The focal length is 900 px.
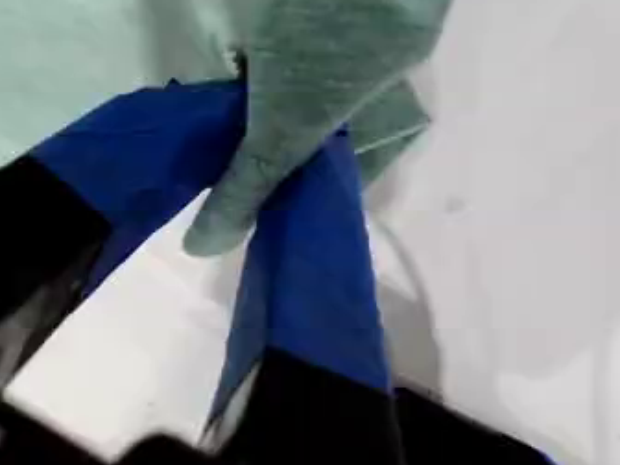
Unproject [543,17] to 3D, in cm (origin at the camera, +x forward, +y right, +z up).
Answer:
(19.1, 4.9, 4.6)

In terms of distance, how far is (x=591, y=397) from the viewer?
10.86 inches

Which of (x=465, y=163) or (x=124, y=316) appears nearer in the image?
(x=465, y=163)

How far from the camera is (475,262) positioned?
0.25 meters

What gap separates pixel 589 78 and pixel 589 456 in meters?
0.14

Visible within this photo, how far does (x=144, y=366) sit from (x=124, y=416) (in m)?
0.04

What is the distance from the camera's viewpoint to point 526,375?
0.914ft

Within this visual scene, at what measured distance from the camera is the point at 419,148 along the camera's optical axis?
0.23 metres

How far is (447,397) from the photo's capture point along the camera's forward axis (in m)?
0.30

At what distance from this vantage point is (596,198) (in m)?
0.22

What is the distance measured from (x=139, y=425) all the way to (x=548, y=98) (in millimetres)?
283

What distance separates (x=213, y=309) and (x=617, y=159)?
188mm

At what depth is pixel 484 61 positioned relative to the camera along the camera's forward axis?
0.20 metres

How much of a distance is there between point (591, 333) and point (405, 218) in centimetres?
5.9

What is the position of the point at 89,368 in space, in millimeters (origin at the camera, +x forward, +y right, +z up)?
(402, -97, -59)

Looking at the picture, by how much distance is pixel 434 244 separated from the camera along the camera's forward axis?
255 millimetres

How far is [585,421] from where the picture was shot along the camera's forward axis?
284mm

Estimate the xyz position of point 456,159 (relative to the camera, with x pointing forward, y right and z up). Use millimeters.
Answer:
(230, 37, 19)
